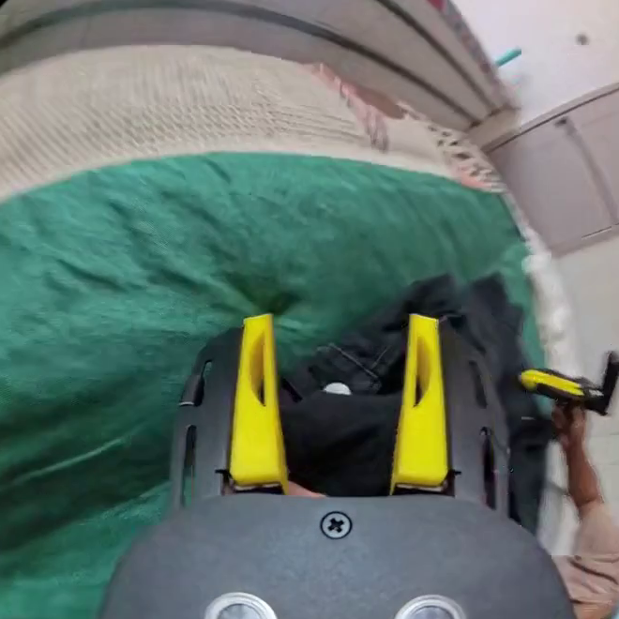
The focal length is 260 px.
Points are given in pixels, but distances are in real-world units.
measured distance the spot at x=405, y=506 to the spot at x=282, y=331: 0.178 metres.
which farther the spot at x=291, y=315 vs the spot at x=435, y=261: The spot at x=435, y=261.
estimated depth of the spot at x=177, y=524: 0.044 metres.
